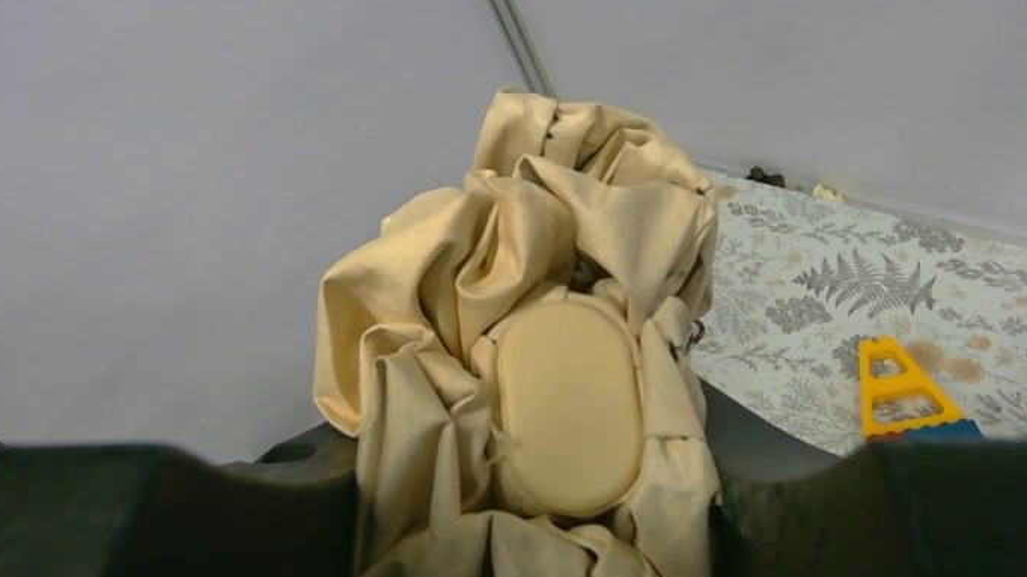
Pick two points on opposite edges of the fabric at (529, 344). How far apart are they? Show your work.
Real span ≈ 5.5 cm
Endpoints: (318, 344), (684, 344)
Apparent span = 684 - 318 = 366 px
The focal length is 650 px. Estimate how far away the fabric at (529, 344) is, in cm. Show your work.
Depth = focal length * real span / apparent span = 650 * 5.5 / 366 = 9.8 cm
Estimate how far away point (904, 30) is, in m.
0.655
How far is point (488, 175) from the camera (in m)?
0.102
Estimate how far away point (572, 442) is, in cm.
8.3
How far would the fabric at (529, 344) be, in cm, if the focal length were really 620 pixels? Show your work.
Depth = focal length * real span / apparent span = 620 * 5.5 / 366 = 9.3 cm
